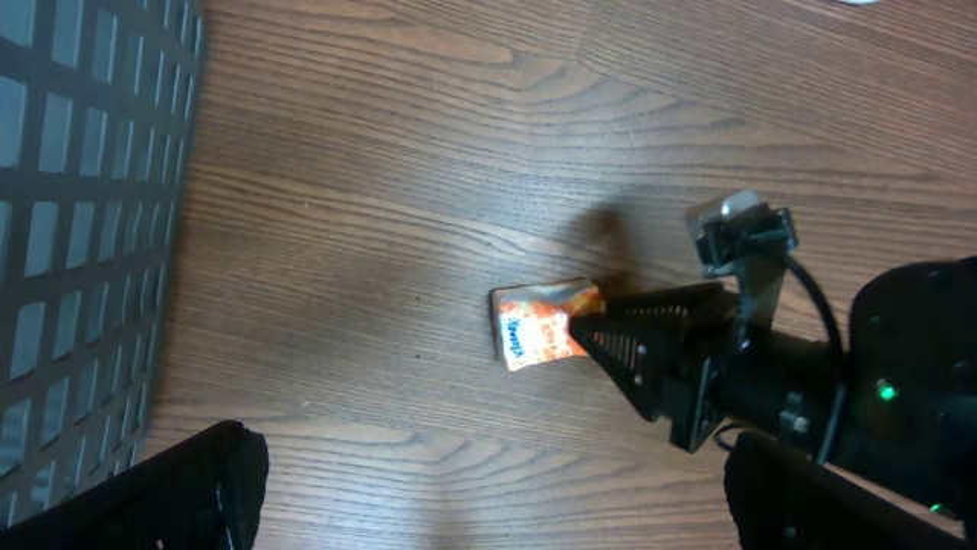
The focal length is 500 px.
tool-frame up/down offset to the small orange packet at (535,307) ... 3.9 in down
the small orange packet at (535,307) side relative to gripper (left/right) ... right
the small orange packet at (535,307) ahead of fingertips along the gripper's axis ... 9.0 in
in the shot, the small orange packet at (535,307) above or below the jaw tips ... above
